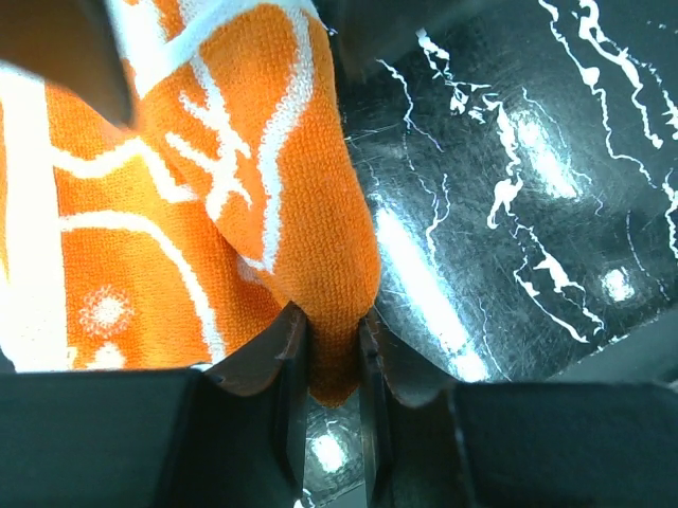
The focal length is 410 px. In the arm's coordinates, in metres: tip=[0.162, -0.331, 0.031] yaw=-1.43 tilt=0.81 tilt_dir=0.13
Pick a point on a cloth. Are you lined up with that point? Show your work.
Cloth: at (161, 238)
Spot straight below the gripper: (335, 311)
Gap right in the image: about -0.063 m
Gap up in the image: about 0.025 m
Image right, in the arm's axes = (cos(yaw), sin(yaw)) = (cos(-1.43), sin(-1.43)) = (0.140, -0.990)
Image up, in the arm's axes = (-sin(yaw), cos(yaw)) = (0.990, 0.140)
Move = gap right * image right + gap up * image up = -0.063 * (0.140, -0.990) + 0.025 * (0.990, 0.140) = (0.016, 0.066) m
New position = tip + move = (0.162, -0.331) + (0.016, 0.066) = (0.178, -0.265) m
Distance to move = sqrt(0.016^2 + 0.066^2) = 0.068 m
Lined up (within 0.02 m)? 0.068 >= 0.02, so no
